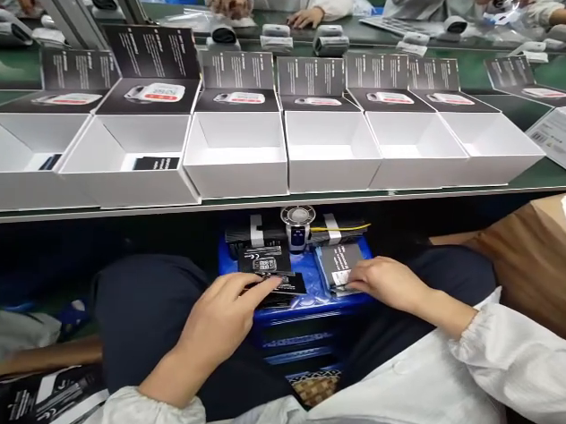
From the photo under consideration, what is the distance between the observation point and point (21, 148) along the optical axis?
41.4 cm

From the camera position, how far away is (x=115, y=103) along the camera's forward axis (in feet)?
1.230

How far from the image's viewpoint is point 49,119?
0.423 metres

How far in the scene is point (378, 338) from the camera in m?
0.436

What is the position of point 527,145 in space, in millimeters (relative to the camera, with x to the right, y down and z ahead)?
(348, -125, 355)

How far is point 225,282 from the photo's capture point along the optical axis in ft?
1.138

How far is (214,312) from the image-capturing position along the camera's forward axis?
0.321 m

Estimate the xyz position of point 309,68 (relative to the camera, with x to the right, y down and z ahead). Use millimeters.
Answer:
(47, -325, 463)

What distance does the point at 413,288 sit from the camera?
357 mm

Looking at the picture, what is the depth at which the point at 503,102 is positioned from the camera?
1121mm

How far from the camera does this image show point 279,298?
47.4 centimetres

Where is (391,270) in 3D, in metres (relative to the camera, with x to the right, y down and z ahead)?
(0.154, 0.110, 0.383)
